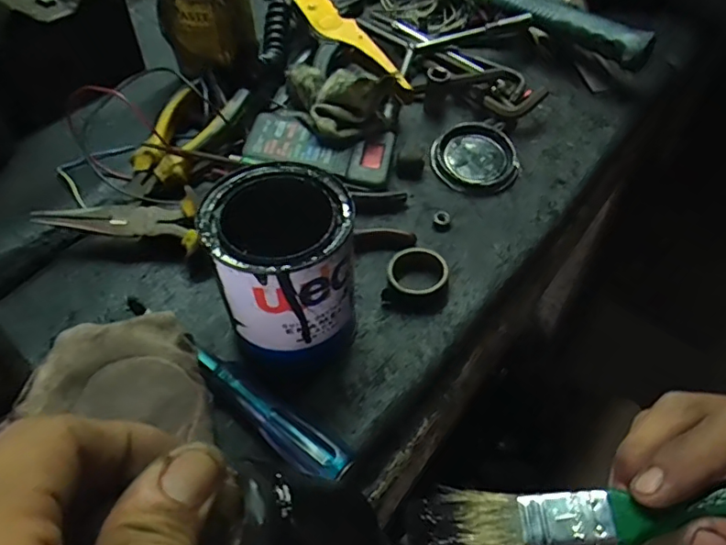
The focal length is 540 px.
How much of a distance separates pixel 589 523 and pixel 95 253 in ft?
1.207

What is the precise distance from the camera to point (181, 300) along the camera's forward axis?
0.389 metres

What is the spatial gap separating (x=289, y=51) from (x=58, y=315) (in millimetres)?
357

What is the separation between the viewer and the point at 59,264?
404 mm

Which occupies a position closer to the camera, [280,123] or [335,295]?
[335,295]

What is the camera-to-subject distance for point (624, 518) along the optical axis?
197 millimetres

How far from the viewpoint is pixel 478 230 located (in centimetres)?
43.1

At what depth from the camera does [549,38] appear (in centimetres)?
57.8

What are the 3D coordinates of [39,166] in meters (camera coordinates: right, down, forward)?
(-0.259, -0.085, 0.456)

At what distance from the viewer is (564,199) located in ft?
1.481

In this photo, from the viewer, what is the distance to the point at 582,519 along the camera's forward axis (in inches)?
7.85

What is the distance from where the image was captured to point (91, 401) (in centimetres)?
31.7

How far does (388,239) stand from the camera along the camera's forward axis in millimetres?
423

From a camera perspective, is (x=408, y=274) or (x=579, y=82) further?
(x=579, y=82)

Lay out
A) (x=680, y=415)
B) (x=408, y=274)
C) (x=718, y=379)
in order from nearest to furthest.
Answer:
(x=680, y=415), (x=408, y=274), (x=718, y=379)

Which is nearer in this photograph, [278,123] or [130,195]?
[130,195]

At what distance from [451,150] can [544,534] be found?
350 millimetres

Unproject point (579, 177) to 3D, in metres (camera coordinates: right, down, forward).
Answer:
(0.194, -0.085, 0.469)

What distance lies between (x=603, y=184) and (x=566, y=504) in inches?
15.01

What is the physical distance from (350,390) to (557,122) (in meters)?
0.359

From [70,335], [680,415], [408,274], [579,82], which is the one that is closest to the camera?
[680,415]

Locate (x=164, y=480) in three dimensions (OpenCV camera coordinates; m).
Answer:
(-0.053, 0.056, 0.146)

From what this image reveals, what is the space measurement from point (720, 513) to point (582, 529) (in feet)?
0.170
